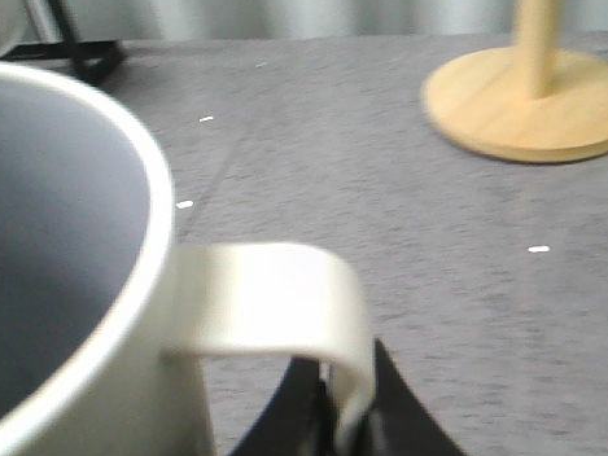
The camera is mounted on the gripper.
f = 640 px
Measured from the camera, point <353, 377> is 84 mm away.
The extra depth of point <451, 5> over point <501, 426> is 289 mm.
In this image, the depth of point <547, 29> is roughly 351 mm.
